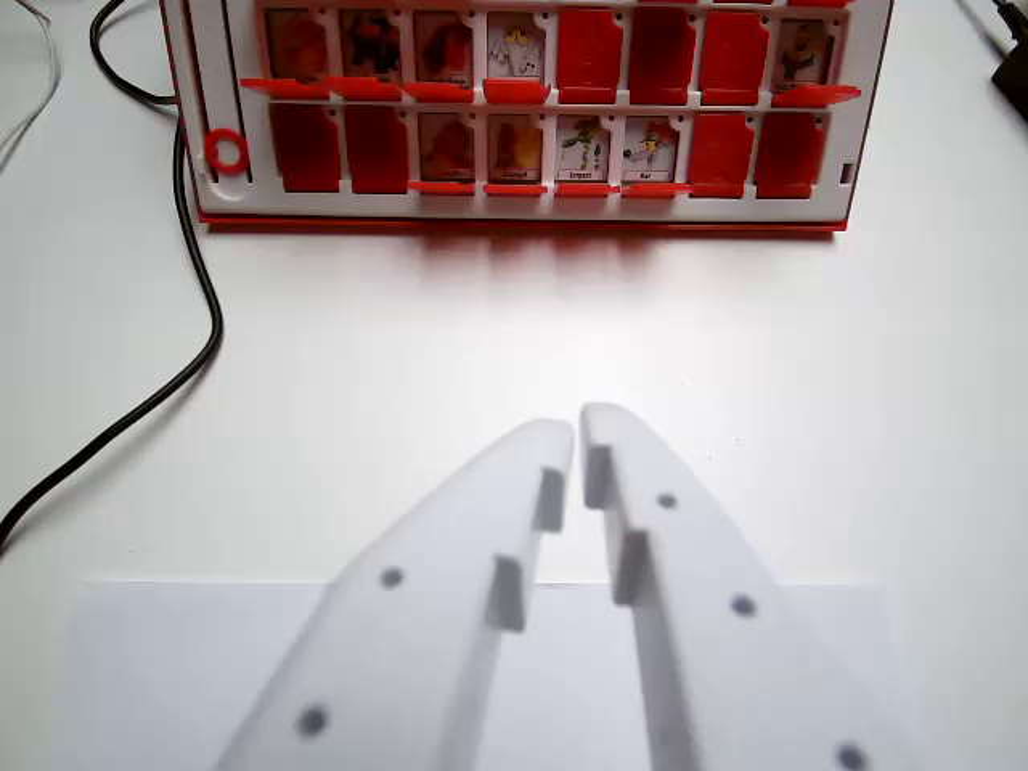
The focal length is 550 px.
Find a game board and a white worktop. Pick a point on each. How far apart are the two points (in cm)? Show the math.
Game board: at (521, 206), depth ≈ 26.3 cm
White worktop: at (482, 338), depth ≈ 24.9 cm
Offset across the image ≈ 6.6 cm
Depth offset = 26.3 - 24.9 = 1.4 cm
Straight-line distance = sqrt(offset across the image^2 + depth offset^2) = sqrt(6.6^2 + 1.4^2) = 6.7 cm
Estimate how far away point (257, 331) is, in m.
0.246
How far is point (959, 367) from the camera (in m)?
0.249
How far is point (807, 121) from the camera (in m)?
0.251
